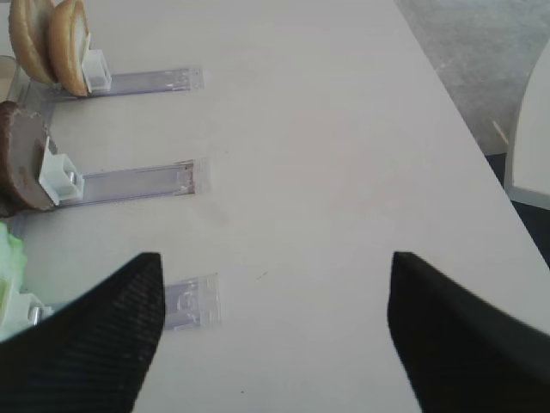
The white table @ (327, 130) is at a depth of 38 centimetres.
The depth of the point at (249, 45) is 45 centimetres.
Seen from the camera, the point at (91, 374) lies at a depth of 8 centimetres.
